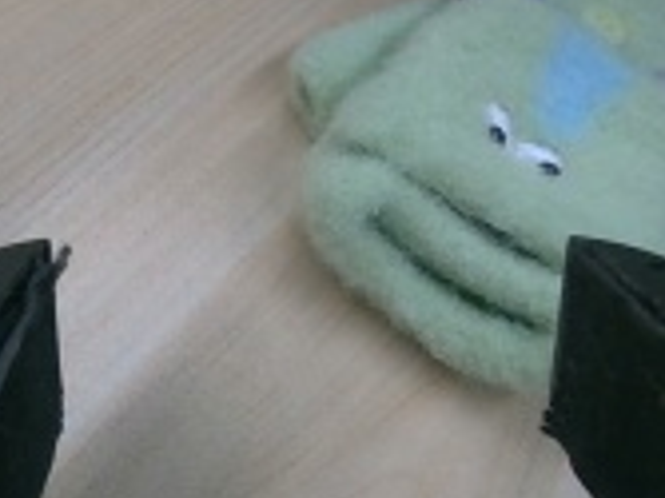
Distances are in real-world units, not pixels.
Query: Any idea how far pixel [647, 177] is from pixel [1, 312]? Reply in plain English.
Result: 13.0 centimeters or so.
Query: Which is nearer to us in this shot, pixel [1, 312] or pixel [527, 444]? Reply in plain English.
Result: Pretty sure it's pixel [1, 312].
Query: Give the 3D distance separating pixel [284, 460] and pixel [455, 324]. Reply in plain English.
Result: It's about 3.9 centimeters.
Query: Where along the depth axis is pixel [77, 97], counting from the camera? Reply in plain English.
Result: Estimated at 16.3 centimeters.
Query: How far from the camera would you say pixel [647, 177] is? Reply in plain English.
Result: 17.0 centimeters from the camera.
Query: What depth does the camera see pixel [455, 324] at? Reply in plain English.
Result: The camera is 15.6 centimeters from pixel [455, 324].
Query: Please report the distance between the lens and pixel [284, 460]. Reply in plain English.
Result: Around 14.2 centimeters.
